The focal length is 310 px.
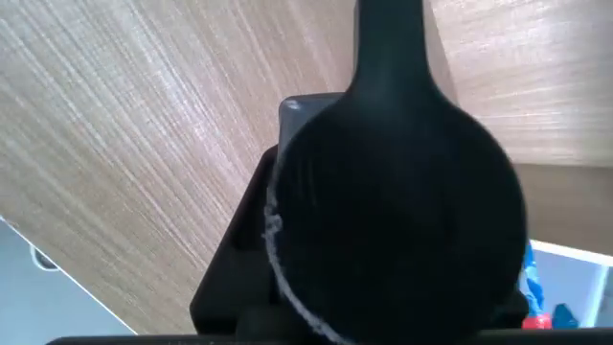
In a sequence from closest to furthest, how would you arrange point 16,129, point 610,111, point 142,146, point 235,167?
point 16,129 → point 142,146 → point 235,167 → point 610,111

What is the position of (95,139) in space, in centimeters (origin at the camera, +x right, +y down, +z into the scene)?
(-13.8, -2.0, 20.5)

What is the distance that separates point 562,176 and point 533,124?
0.262ft

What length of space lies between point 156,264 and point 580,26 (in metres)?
0.456

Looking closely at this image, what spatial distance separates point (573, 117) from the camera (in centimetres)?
36.6

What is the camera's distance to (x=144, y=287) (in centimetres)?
23.8

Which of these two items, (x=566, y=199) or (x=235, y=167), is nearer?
(x=235, y=167)

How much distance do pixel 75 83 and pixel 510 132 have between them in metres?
0.490

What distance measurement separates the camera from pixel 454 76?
0.435 m

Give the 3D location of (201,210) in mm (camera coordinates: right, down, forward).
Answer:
(-84, 33, 256)

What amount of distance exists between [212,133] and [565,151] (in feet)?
1.363

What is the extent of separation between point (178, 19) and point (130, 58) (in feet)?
0.152

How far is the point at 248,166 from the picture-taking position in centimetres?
27.8

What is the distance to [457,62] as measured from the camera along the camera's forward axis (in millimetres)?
422

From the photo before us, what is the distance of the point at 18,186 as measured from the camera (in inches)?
7.30

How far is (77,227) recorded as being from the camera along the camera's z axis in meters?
0.206

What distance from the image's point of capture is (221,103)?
10.10 inches

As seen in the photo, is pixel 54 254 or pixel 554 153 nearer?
pixel 54 254

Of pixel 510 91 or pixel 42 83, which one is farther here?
pixel 510 91

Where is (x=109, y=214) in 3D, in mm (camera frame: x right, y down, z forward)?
(-135, 31, 216)

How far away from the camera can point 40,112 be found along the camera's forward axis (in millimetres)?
187

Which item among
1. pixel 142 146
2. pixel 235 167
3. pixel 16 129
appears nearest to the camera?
pixel 16 129
